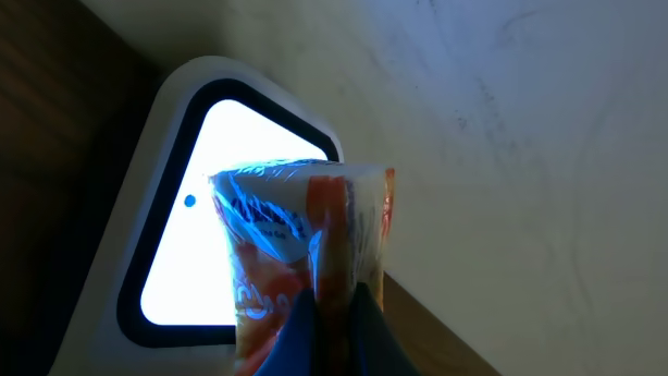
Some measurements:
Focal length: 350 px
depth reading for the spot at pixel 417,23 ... 134 millimeters.
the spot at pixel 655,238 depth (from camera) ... 197 millimeters.
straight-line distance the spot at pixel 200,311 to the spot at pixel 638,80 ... 173 millimeters.
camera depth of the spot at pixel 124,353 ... 91 millimeters.
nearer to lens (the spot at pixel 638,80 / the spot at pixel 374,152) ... The spot at pixel 638,80.
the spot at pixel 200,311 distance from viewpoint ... 107 millimeters.
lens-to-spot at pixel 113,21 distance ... 164 millimeters.
